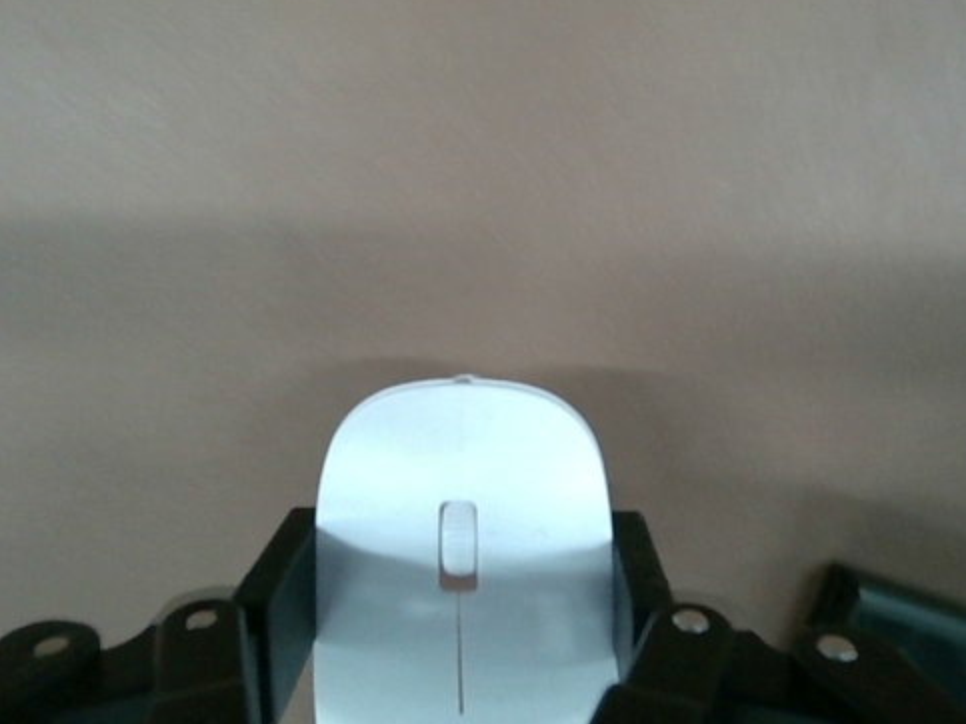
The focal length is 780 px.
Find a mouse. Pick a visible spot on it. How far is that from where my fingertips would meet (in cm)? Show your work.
Where the fingertips would meet: pixel (465, 577), depth: about 16.4 cm
Mouse: pixel (465, 557), depth: about 13.6 cm
Forward = object depth - fingertip depth = 13.6 - 16.4 = -2.8 cm
Right of the fingertips: about 0.2 cm
Down from the fingertips: about -1.4 cm
Distance = sqrt(forward^2 + right^2 + down^2) = sqrt((-2.8)^2 + 0.2^2 + (-1.4)^2) = 3.1 cm
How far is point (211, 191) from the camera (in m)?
0.188
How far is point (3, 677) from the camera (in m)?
0.100
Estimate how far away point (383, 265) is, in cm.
18.8
